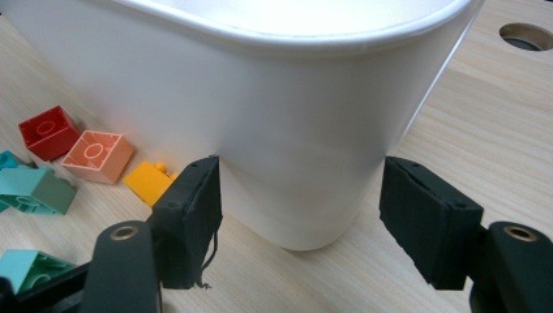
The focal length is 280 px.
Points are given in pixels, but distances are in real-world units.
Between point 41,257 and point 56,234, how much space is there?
39 mm

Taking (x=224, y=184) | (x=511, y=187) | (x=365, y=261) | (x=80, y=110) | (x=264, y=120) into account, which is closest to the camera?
(x=264, y=120)

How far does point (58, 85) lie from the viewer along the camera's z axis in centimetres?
28.0

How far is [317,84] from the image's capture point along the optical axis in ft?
0.222

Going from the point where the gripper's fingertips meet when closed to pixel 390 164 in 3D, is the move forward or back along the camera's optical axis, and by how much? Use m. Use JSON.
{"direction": "back", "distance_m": 0.022}

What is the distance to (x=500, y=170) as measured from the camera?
198mm

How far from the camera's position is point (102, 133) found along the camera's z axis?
207 millimetres

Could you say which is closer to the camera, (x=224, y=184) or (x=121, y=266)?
(x=121, y=266)

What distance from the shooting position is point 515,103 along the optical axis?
0.233 metres

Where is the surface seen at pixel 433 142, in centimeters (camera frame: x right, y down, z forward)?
(12.0, -1.0, 21.4)

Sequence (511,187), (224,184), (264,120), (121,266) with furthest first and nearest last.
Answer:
(511,187) > (224,184) > (264,120) > (121,266)

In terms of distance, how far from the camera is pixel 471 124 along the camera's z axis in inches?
8.77

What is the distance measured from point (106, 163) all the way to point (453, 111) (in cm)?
26.8

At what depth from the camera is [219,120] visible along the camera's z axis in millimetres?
96

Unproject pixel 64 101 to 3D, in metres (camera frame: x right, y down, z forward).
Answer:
(-0.200, -0.052, 0.266)

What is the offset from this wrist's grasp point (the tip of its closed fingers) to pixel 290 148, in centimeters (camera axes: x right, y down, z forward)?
(-0.4, -0.9, -2.4)

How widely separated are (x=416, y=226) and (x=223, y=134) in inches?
2.43

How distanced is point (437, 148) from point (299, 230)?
0.138 m

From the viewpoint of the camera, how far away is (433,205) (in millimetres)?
72

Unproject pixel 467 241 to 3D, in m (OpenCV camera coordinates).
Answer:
(0.047, 0.021, 0.069)

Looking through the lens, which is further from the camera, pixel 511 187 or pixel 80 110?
pixel 80 110

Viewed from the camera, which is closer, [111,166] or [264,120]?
[264,120]

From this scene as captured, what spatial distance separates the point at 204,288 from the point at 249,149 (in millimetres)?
108

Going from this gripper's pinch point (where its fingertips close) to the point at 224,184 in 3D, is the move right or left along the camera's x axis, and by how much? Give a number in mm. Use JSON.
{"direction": "left", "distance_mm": 32}

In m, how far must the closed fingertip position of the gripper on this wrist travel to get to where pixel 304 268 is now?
0.082

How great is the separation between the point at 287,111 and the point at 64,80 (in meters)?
0.309

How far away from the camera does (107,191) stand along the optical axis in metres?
0.206
